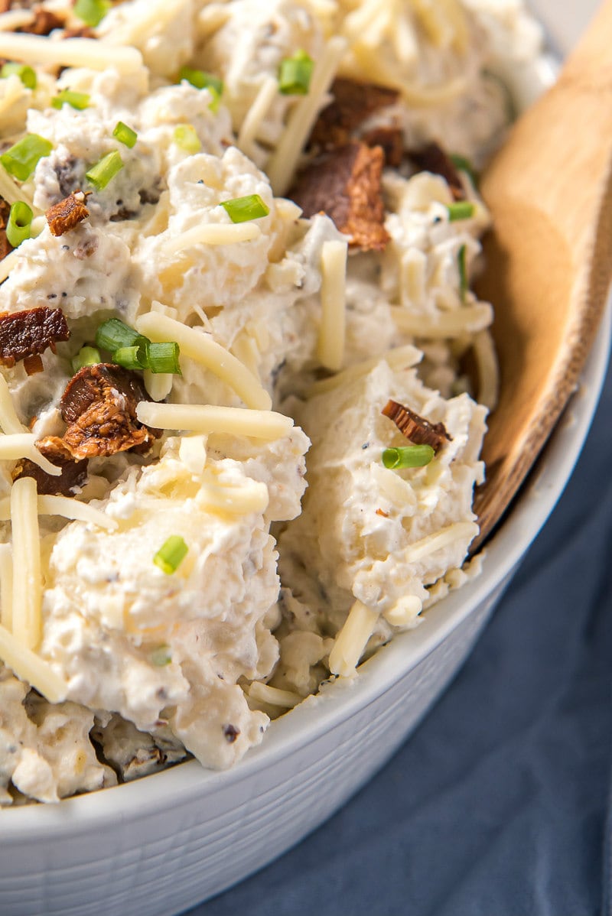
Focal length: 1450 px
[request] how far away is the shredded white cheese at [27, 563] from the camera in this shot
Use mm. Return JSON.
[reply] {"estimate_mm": 192}
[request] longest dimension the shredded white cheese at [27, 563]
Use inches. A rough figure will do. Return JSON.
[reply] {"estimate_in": 1}
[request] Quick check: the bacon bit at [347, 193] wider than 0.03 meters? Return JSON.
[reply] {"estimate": false}
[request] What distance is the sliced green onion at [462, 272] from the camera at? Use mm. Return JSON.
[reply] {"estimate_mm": 245}
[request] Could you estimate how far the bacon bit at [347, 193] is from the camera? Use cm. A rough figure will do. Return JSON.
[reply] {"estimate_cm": 24}
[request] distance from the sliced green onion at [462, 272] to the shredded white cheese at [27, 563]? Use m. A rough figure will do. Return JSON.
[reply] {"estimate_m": 0.09}
